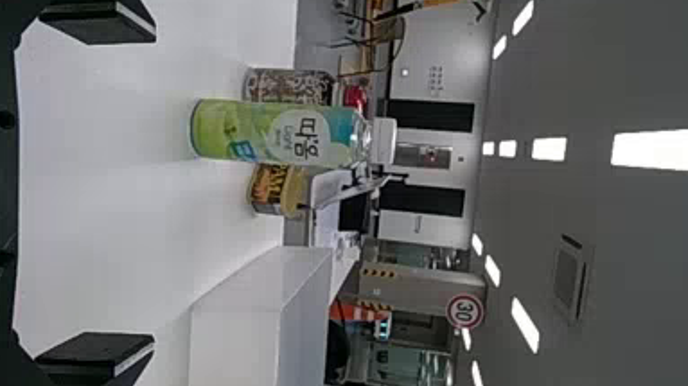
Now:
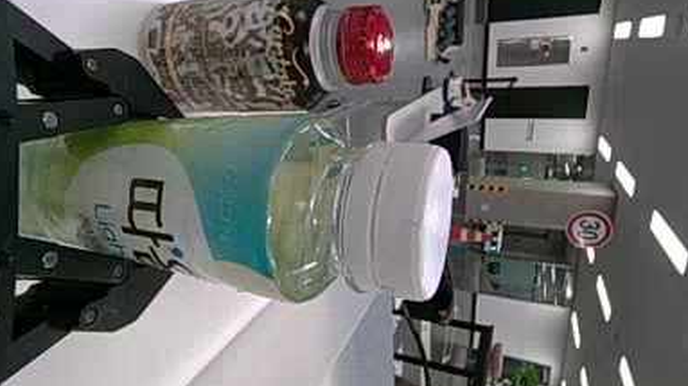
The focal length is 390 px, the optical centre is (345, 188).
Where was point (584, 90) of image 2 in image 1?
[461, 193]
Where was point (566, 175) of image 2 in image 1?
[447, 267]
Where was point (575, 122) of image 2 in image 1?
[454, 220]
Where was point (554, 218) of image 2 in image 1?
[437, 304]
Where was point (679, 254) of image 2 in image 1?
[533, 335]
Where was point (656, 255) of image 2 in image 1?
[517, 338]
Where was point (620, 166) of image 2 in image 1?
[489, 258]
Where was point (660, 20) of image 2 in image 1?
[512, 144]
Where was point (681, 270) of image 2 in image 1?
[534, 349]
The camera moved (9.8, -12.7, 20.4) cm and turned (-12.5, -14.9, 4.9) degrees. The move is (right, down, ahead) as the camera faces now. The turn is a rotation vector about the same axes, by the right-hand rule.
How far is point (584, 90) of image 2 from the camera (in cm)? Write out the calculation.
Same point in image 1: (461, 193)
Lens distortion: small
Without the rotation = (461, 193) rotated by (12.5, 14.9, -4.9) degrees = (585, 85)
Parallax in y = 85 − 90 = -5 px, too small to triangulate
Depth ≈ 788.6 cm
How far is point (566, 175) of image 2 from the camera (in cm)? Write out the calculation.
Same point in image 1: (447, 267)
Lens distortion: small
Without the rotation = (447, 267) rotated by (12.5, 14.9, -4.9) degrees = (567, 170)
Parallax in y = 170 − 175 = -5 px, too small to triangulate
Depth ≈ 836.6 cm
